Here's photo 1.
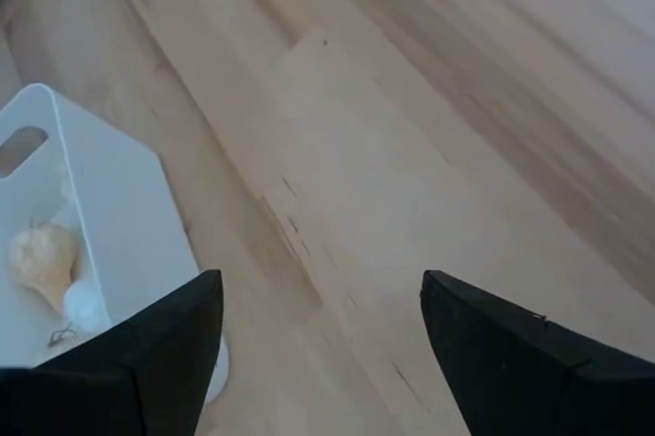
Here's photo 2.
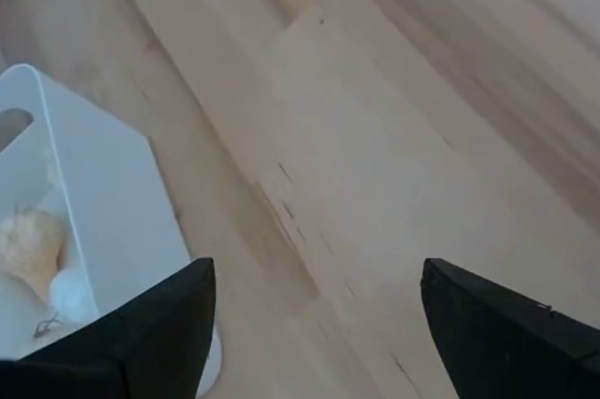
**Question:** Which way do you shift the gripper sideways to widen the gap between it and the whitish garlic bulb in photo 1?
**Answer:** Right

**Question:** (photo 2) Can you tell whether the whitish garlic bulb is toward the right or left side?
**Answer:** Left

